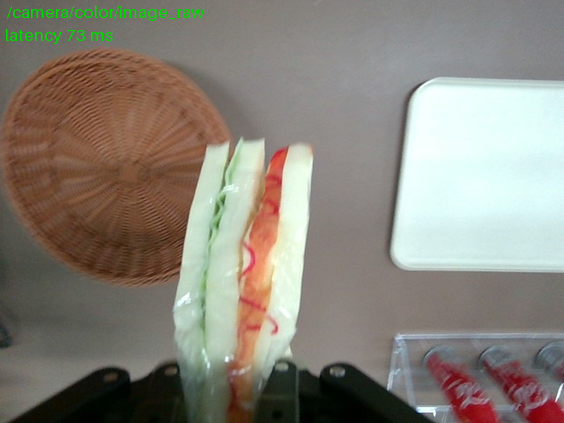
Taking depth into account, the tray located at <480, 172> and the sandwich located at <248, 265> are 0.467 m apart.
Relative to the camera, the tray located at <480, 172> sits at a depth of 0.476 m.
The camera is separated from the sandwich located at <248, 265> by 0.117 m.
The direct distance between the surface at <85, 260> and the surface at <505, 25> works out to 0.623 m.
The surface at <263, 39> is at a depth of 0.425 m.
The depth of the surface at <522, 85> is 0.444 m.
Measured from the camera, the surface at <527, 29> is 0.426 m away.
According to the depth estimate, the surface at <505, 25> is 0.424 m from the camera.
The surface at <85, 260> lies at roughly 0.464 m from the camera.
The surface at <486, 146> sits 0.466 m from the camera.
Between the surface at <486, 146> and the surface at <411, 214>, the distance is 0.135 m.
